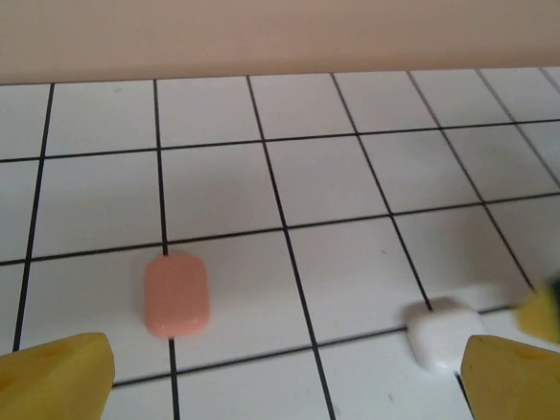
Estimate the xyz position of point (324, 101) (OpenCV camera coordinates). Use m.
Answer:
(0.049, -0.119, 0.418)

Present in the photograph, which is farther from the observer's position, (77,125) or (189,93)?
(189,93)

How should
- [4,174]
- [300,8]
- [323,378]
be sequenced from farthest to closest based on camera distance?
[300,8] → [4,174] → [323,378]

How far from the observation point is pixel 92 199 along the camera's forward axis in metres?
0.317

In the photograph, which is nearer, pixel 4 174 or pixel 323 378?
pixel 323 378

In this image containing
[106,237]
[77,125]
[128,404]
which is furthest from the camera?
[77,125]

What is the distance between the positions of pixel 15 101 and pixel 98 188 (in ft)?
0.454

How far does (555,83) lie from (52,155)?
1.959 feet

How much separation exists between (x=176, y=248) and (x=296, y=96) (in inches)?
8.55

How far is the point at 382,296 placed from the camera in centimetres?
30.1

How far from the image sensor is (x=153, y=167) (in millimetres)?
343

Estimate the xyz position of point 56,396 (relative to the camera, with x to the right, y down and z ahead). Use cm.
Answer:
(-4.2, 3.5, 7.0)

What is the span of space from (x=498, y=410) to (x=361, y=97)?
396 millimetres

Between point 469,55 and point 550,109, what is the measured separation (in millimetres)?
120

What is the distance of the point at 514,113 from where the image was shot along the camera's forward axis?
44.9cm

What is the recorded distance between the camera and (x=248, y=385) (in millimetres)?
254

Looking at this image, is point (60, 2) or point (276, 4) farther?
point (276, 4)

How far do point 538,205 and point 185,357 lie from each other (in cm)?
35.8

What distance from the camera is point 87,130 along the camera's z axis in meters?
0.357

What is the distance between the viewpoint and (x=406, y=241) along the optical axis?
332mm

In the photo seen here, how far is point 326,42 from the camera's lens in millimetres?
425

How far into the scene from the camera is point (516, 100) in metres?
0.463

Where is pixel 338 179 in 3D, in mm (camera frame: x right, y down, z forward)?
(55, -29, 360)
